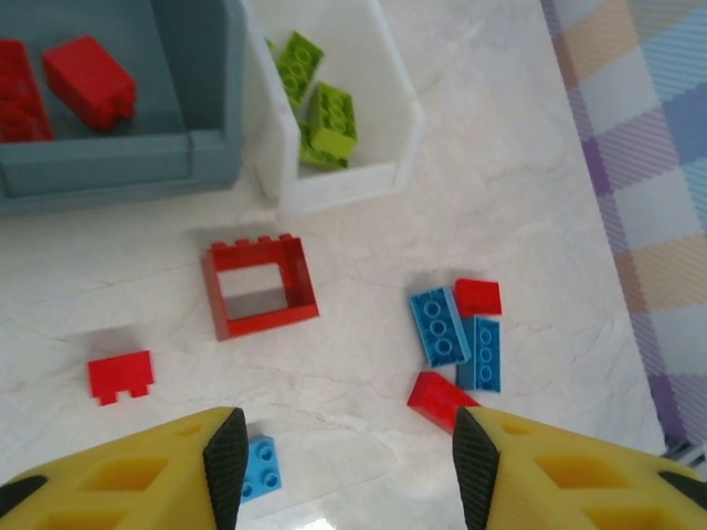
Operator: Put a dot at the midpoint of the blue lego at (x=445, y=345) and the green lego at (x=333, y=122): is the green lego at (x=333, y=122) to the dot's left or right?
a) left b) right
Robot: a
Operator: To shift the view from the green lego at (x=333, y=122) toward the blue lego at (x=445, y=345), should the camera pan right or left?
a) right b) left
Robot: a
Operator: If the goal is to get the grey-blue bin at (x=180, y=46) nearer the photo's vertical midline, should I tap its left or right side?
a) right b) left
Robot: b
